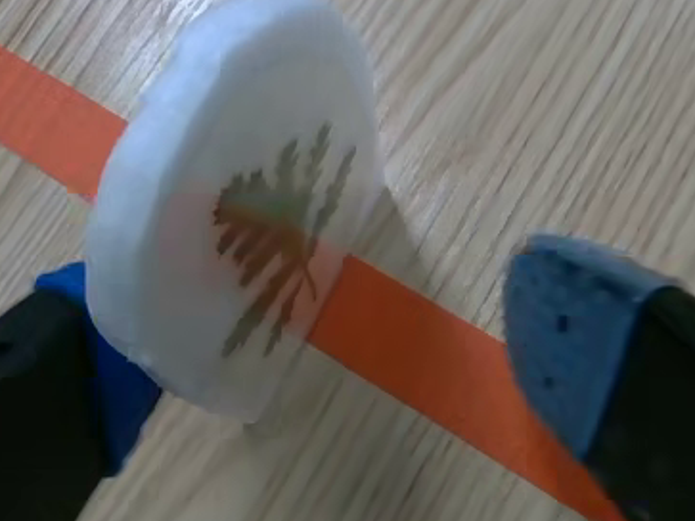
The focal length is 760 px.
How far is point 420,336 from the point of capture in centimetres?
16.1

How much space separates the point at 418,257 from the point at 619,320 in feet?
0.20

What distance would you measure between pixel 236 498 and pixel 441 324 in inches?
2.21

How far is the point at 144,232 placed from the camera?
82 mm

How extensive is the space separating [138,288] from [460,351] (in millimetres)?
89

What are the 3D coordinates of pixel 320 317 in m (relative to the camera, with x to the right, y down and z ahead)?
(-0.006, 0.012, 0.163)

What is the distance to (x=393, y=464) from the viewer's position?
0.508 ft

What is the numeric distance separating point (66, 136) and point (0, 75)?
0.03 meters

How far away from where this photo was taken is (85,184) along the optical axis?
0.18 metres

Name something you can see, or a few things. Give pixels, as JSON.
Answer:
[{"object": "card", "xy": [234, 226]}]

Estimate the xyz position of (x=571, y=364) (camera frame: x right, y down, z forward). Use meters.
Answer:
(0.036, 0.017, 0.125)

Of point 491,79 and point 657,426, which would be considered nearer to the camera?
point 657,426

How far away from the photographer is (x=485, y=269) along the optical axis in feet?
0.54

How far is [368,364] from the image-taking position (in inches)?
6.32

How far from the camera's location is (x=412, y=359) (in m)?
0.16

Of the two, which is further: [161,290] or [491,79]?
[491,79]

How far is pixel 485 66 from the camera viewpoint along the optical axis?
6.87 inches

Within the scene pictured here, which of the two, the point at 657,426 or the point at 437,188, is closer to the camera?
the point at 657,426
